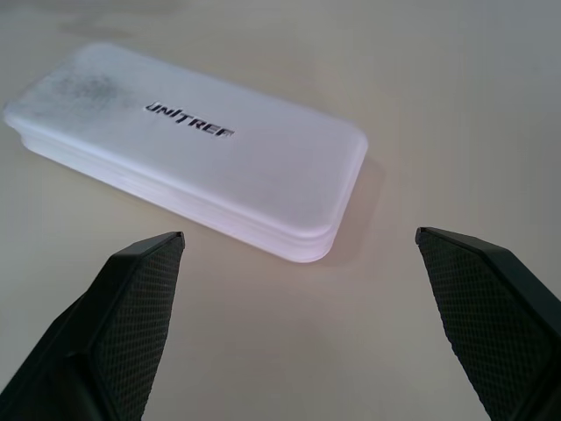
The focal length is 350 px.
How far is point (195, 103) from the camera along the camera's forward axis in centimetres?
18.9

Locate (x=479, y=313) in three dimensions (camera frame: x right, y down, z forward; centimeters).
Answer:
(4.3, 2.2, 7.2)

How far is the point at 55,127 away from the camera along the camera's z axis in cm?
17.6

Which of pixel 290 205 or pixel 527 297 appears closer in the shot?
pixel 527 297

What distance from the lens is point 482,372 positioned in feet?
0.232

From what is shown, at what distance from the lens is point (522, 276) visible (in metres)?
0.066

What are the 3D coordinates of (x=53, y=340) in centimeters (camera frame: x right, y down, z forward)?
(-3.7, 2.2, 5.7)

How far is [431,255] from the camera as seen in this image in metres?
0.094

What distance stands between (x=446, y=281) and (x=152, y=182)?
0.446 feet

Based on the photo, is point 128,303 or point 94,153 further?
point 94,153

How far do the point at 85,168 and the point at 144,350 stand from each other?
5.96 inches

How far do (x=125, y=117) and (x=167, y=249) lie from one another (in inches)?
4.77

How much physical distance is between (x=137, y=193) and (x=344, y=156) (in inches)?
4.43

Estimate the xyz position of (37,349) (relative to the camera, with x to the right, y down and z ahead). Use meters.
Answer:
(-0.040, 0.023, 0.057)

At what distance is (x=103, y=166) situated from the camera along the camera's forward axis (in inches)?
6.98

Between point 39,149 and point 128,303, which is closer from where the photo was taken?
point 128,303

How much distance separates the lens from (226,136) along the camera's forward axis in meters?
0.176

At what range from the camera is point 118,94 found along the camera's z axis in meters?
0.191

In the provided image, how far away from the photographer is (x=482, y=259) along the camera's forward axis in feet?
0.235

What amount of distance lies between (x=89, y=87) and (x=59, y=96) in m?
0.017

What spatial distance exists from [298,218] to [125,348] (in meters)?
0.098
